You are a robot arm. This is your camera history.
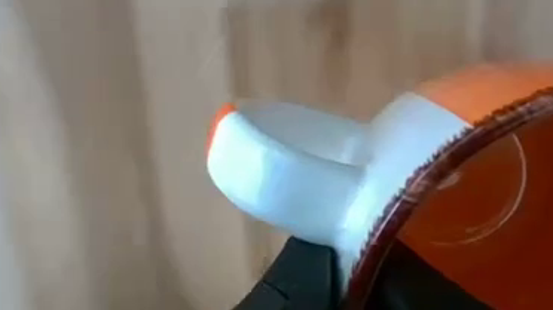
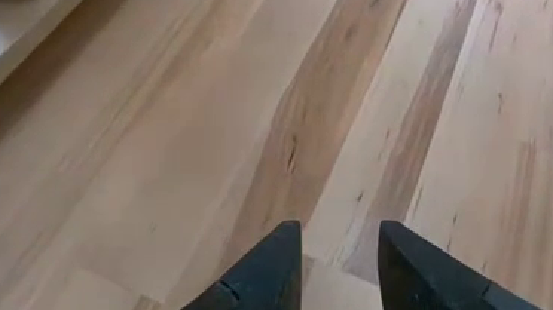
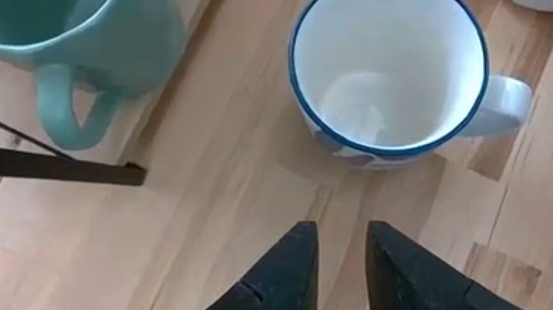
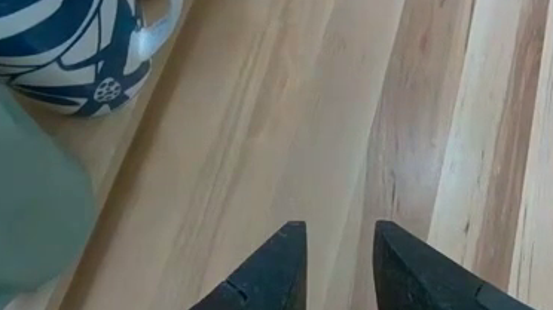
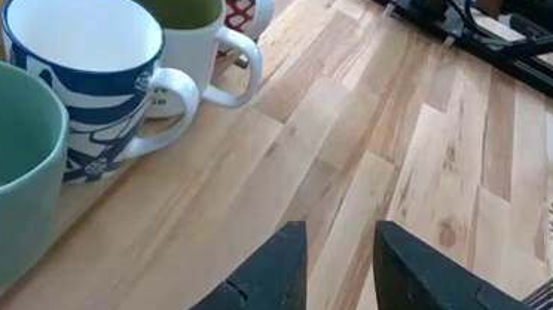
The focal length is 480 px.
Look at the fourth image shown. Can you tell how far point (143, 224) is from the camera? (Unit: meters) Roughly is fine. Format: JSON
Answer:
{"answer_m": 0.27}
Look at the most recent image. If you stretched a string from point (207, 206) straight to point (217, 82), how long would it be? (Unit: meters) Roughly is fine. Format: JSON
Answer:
{"answer_m": 0.16}
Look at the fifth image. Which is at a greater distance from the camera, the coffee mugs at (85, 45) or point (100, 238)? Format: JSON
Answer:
{"answer": "point (100, 238)"}
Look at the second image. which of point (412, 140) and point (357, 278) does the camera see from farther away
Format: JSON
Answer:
{"answer": "point (412, 140)"}
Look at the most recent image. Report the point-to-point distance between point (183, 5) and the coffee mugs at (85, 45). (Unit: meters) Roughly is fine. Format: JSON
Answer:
{"answer_m": 0.14}
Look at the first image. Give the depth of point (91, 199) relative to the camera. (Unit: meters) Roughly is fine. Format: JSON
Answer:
{"answer_m": 0.20}
